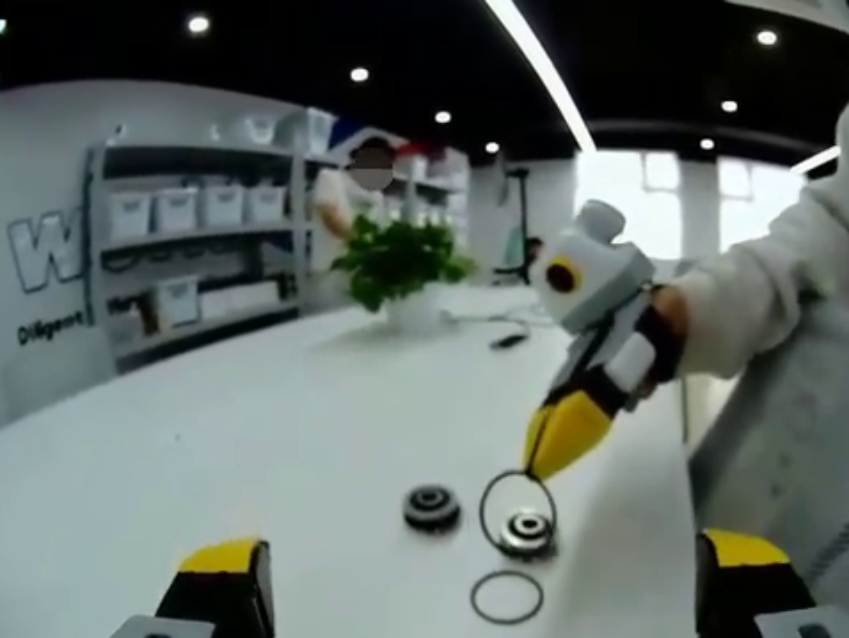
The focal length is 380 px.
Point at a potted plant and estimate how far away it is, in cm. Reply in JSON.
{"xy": [393, 260], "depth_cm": 84.8}
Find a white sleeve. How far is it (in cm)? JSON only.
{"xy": [741, 294], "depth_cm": 25.7}
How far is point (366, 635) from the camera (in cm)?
17.1
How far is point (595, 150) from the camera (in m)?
4.59
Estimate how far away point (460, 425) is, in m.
0.44
